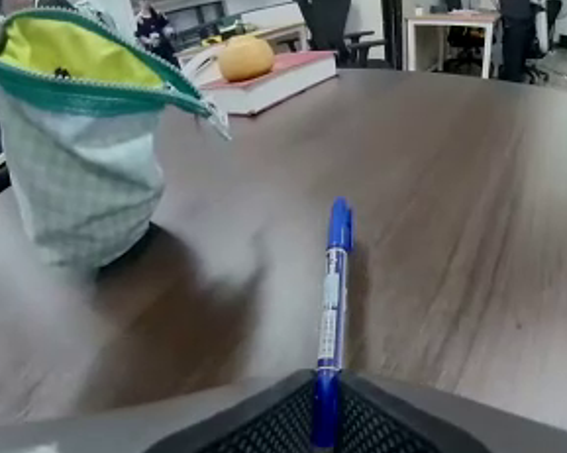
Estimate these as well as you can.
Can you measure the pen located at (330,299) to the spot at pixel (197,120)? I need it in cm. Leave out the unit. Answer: 48.0
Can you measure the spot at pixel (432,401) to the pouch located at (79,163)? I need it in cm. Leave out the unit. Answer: 21.2
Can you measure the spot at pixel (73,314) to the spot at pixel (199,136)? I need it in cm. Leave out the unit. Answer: 31.2
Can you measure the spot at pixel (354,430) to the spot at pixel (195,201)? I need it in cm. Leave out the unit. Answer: 24.2
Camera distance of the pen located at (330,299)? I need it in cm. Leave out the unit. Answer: 12.6
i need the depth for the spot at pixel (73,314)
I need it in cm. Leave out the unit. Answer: 19.9
